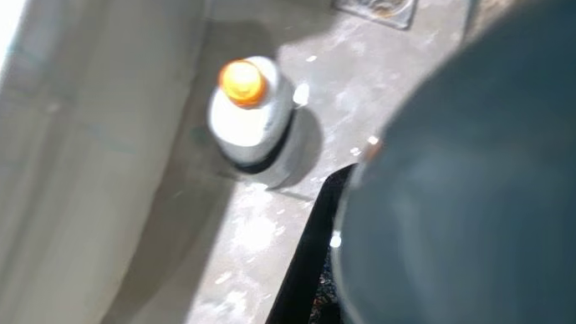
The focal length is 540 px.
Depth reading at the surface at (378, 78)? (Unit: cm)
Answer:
64.8 cm
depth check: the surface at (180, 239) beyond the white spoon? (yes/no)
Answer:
can't see any white spoon
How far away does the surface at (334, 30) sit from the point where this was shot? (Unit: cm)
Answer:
66.9 cm
